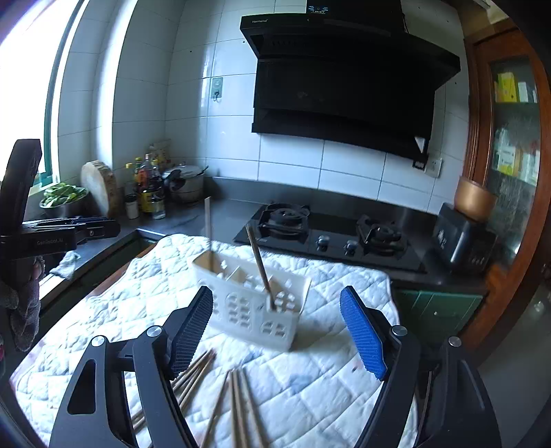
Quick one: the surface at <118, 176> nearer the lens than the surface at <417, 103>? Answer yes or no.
No.

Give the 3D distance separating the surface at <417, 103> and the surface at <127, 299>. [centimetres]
131

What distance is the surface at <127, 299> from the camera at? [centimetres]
40

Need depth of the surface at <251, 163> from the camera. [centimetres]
110

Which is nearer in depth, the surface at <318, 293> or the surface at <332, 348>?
surface at <332, 348>

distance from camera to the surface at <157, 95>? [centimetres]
92

